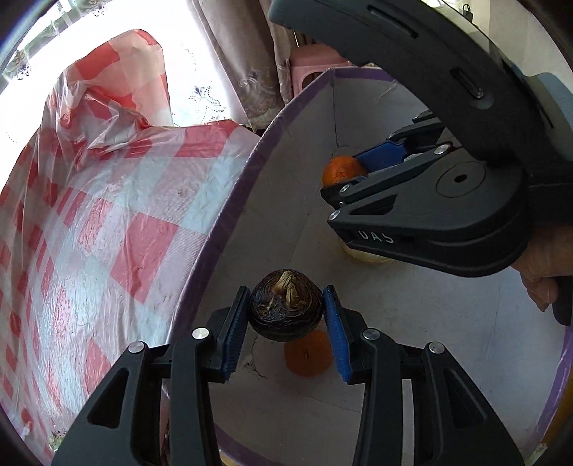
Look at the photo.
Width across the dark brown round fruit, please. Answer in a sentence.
I'd put it at 0.038 metres.
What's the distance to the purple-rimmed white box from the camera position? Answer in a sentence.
It's roughly 0.125 metres from the lens.
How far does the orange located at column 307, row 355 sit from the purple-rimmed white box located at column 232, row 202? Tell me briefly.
Straight line: 0.123 metres.
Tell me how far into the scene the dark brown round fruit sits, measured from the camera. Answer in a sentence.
The camera is 0.104 metres from the dark brown round fruit.
